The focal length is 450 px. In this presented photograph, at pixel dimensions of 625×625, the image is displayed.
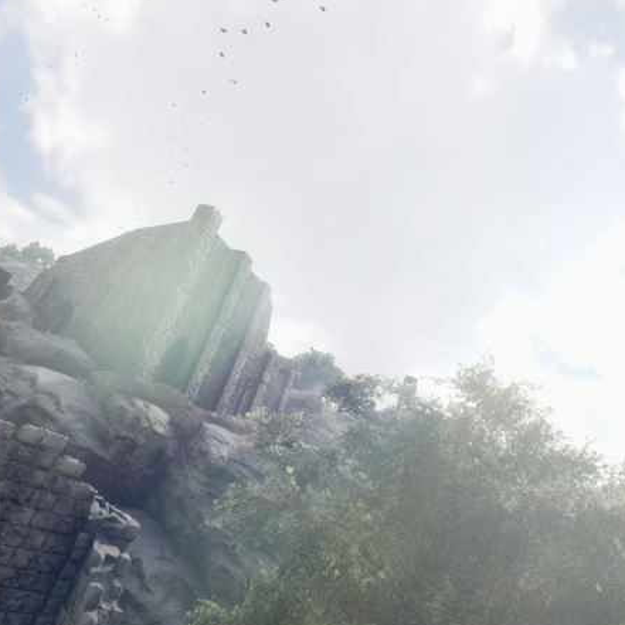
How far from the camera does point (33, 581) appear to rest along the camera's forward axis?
11420 mm

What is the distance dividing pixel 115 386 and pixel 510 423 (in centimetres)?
1871

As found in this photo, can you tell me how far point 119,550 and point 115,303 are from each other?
19367mm

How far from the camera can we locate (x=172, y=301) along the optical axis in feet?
91.0

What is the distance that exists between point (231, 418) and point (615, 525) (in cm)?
1890

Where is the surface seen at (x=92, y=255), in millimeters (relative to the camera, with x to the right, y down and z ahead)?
(-14563, -3780, 31590)

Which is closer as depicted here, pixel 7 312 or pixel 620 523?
pixel 620 523

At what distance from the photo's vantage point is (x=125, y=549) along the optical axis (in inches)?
486

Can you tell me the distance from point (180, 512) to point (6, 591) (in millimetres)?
7776

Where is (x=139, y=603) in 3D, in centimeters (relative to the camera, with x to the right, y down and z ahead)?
(-558, 952, 1547)

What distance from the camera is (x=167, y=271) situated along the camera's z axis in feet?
94.1

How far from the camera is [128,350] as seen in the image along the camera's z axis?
26.6 meters

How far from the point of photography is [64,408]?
19235mm

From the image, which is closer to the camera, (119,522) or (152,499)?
(119,522)

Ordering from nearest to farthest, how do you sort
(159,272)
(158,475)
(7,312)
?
(158,475) < (7,312) < (159,272)

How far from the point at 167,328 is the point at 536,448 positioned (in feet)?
72.9

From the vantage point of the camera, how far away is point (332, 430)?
48.7 meters

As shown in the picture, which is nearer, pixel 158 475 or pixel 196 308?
pixel 158 475

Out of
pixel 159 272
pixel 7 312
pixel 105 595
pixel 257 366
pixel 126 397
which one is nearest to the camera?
pixel 105 595

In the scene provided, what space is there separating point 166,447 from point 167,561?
4.56 meters

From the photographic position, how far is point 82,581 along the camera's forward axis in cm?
1068

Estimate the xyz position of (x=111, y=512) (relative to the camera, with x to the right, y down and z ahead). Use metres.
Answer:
(-5.57, 5.60, 13.25)

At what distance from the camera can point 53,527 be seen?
11.8 meters
